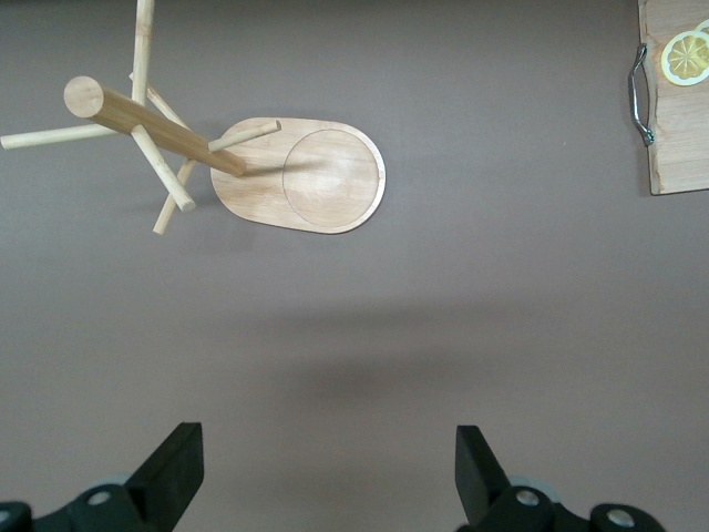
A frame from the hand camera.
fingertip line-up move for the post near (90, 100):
left 6 inches / up 6 inches
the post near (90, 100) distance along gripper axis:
4 inches
